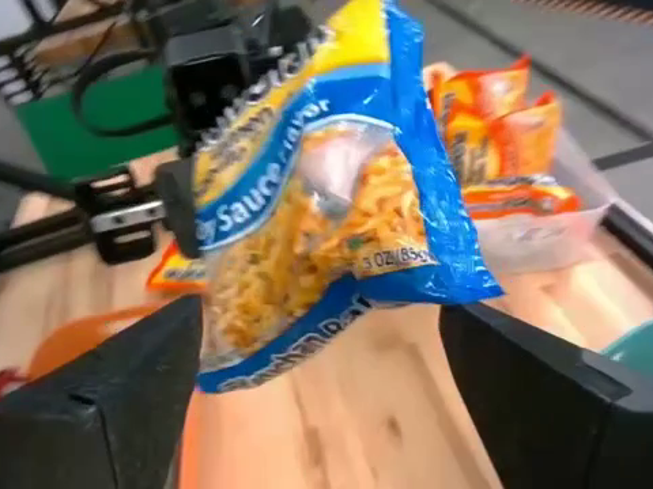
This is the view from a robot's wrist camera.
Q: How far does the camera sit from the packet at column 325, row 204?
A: 4.9 in from the camera.
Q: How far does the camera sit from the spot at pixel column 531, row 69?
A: 88.2 in from the camera.
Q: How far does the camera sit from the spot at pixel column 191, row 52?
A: 8.9 in from the camera.
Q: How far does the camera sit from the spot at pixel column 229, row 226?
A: 6.3 in from the camera.
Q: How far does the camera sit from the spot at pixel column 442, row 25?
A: 109.8 in from the camera.
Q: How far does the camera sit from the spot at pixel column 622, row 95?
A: 77.5 in from the camera.
